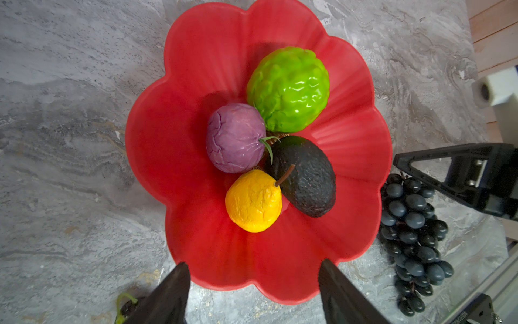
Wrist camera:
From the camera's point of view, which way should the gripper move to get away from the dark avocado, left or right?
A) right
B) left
B) left
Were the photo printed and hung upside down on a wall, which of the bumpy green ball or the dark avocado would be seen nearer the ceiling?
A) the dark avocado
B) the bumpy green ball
A) the dark avocado
